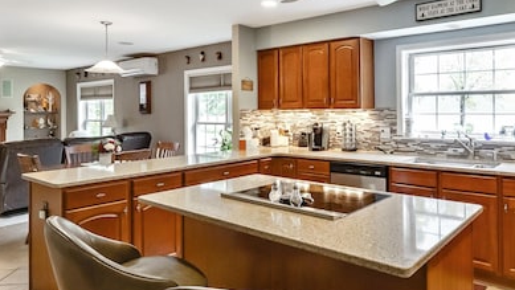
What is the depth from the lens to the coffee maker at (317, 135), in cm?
451.6
